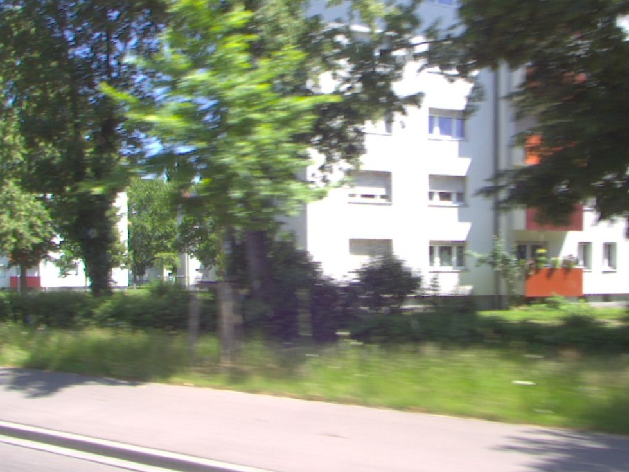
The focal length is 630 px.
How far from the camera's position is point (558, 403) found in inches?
250

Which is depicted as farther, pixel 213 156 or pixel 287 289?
pixel 287 289

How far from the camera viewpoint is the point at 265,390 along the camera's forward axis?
7.79 m

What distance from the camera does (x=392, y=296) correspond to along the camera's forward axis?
1296 cm

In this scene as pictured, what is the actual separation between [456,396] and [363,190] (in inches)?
750

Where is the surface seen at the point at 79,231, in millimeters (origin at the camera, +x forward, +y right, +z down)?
(17019, -6273, -114)

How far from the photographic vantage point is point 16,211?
897 inches

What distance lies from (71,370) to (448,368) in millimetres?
5832

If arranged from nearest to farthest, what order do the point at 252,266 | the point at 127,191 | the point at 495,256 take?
the point at 127,191 < the point at 252,266 < the point at 495,256

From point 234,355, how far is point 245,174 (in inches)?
119

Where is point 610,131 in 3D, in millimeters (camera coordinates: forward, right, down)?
(9921, 4624, -1558)

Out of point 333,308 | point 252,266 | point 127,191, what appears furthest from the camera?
point 252,266

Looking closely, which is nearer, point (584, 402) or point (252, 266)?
point (584, 402)

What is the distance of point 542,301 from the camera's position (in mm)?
27302

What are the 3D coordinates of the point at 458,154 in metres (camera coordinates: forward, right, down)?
(26.85, 6.09, -3.29)

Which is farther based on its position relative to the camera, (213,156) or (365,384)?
(213,156)

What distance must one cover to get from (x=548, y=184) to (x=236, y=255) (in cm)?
775

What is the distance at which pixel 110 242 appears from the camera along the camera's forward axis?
17.2m

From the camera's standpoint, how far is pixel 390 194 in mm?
25885

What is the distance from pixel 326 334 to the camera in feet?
41.3

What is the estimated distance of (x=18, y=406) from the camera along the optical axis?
720 cm

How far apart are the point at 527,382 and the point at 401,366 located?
1.76m

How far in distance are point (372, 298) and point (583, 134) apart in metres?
4.96
